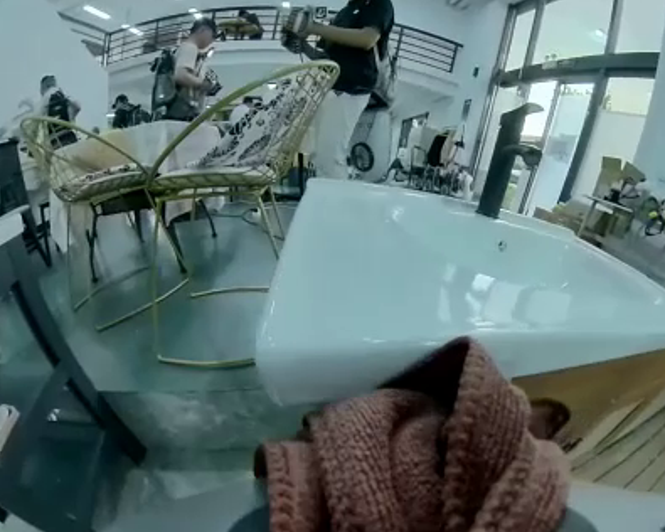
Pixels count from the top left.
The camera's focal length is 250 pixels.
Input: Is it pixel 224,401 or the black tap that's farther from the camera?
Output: pixel 224,401
